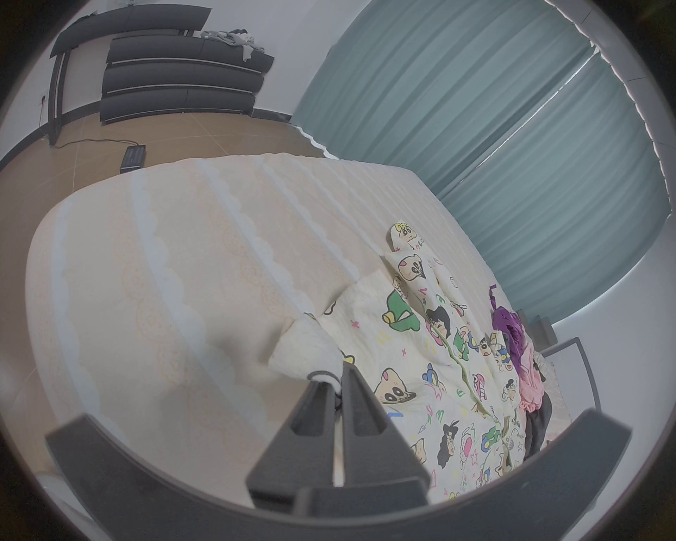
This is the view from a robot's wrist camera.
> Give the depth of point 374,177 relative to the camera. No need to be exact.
18 in
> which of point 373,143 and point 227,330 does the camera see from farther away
point 373,143
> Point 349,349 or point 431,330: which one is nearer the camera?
point 349,349
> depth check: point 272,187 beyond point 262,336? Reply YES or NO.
YES
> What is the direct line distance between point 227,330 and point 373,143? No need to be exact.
68 in
